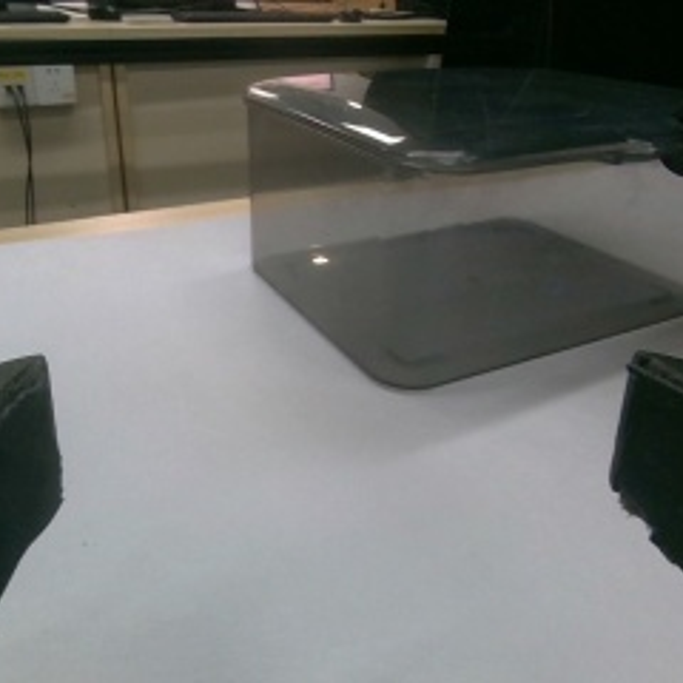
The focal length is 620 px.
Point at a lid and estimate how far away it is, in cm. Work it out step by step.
Location: (442, 120)
Edge pixels: (303, 120), (673, 120)
Apparent size = 673 - 303 = 370 px
Real size ≈ 15.8 cm
Depth = focal length * real size / apparent size = 620 * 15.8 / 370 = 26.5 cm
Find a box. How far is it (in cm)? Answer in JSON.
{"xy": [485, 234], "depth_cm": 23.3}
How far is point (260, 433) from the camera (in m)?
0.235
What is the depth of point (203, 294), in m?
0.339
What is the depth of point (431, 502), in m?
0.205
